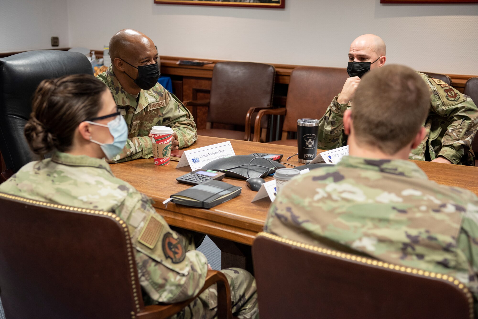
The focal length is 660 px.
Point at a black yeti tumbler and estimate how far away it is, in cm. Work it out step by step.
Pixel: (307, 139)
Edge pixels: (306, 162), (308, 118)
Size in pixels = sqrt((308 - 306)**2 + (162 - 118)**2) = 44 px
Physical size ~ 16.4 cm
Depth = focal length * physical size / size in pixels = 660 * 16.4 / 44 = 246.0 cm
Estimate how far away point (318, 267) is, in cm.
159.3
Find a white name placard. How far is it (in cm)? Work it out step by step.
Pixel: (205, 155)
Edge pixels: (176, 166), (231, 147)
Size in pixels = sqrt((231 - 176)**2 + (166 - 147)**2) = 58 px
Physical size ~ 22.2 cm
Depth = focal length * physical size / size in pixels = 660 * 22.2 / 58 = 252.6 cm
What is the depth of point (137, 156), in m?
2.55
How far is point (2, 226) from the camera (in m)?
1.79
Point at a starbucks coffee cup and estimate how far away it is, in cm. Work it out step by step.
Pixel: (161, 144)
Edge pixels: (161, 126), (161, 164)
Size in pixels = 164 - 126 = 38 px
Physical size ~ 14.4 cm
Depth = focal length * physical size / size in pixels = 660 * 14.4 / 38 = 250.1 cm
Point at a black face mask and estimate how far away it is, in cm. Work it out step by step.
Pixel: (146, 75)
Edge pixels: (124, 73), (158, 76)
Size in pixels = sqrt((158 - 124)**2 + (76 - 73)**2) = 34 px
Physical size ~ 14.4 cm
Depth = focal length * physical size / size in pixels = 660 * 14.4 / 34 = 279.5 cm
